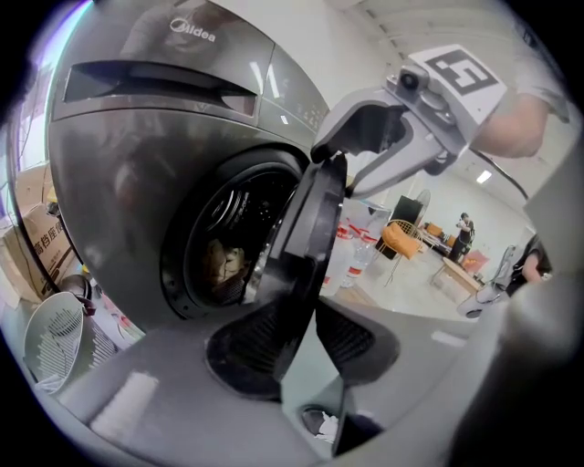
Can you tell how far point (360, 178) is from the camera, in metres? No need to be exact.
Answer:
0.10m.
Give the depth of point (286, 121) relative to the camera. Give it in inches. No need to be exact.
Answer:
Roughly 7in from the viewpoint.
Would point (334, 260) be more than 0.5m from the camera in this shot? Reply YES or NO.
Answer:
YES
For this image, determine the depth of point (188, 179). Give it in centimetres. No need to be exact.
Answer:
That's 12cm.
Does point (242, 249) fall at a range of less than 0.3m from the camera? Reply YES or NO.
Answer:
NO
